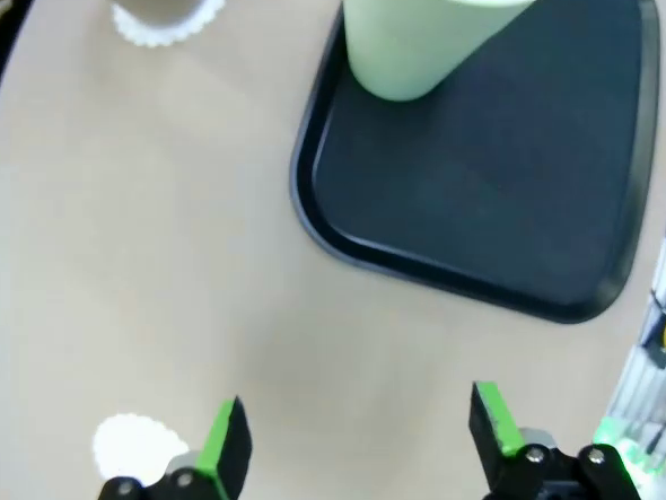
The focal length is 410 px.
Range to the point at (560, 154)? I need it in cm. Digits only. 26.4
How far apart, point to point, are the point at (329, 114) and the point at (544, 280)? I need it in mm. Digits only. 191
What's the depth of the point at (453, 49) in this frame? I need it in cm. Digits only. 15.6
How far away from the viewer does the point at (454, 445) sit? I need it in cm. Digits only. 28.1
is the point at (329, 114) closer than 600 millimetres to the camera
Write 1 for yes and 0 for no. 1
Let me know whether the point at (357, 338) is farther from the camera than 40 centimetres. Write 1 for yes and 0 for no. 0
